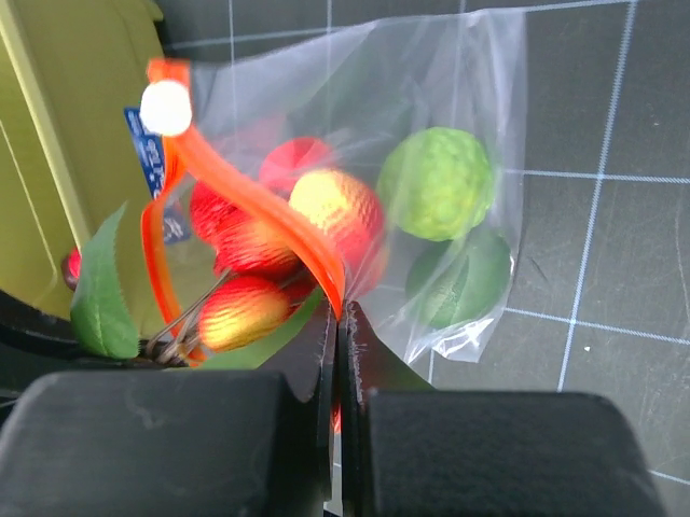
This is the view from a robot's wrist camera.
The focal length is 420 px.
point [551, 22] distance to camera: 28 centimeters.
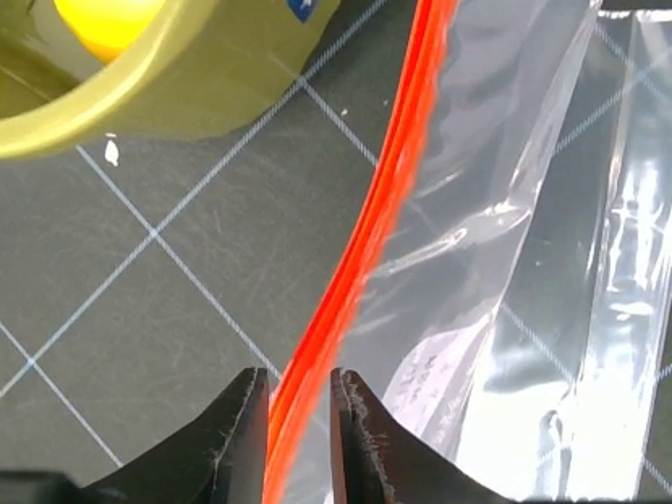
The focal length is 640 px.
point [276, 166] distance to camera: 32 centimeters.
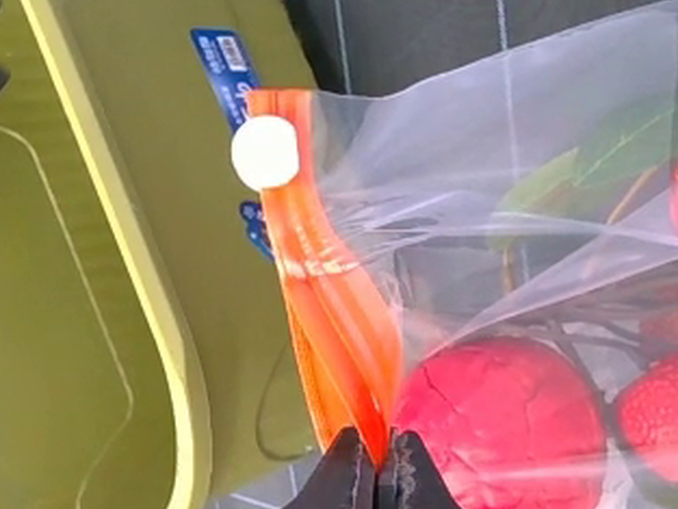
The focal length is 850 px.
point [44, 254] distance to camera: 59 centimeters.
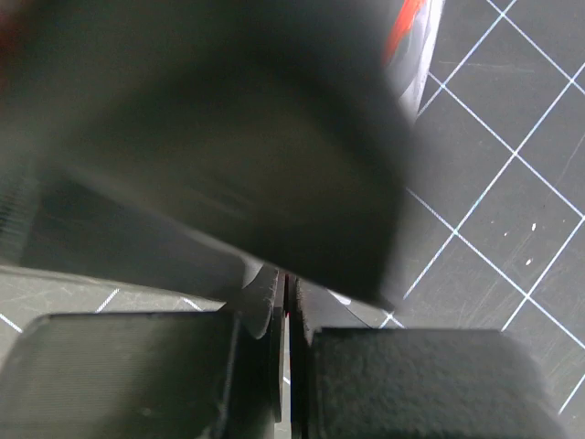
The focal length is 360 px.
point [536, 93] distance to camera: 38 centimeters.
